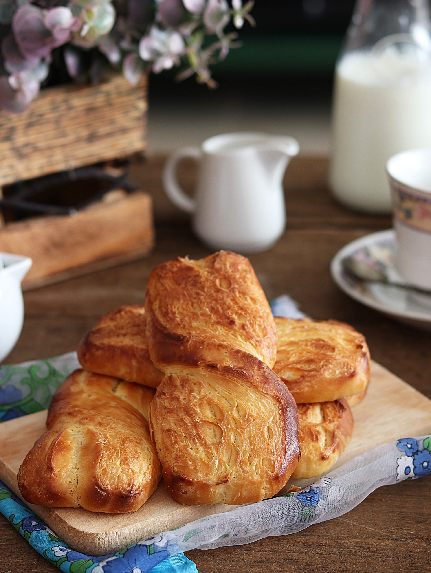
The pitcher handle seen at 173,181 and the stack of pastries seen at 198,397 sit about 336 mm from each other.
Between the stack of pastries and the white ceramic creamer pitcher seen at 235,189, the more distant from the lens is the white ceramic creamer pitcher.
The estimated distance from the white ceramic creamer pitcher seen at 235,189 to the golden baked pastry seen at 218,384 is 269 mm.
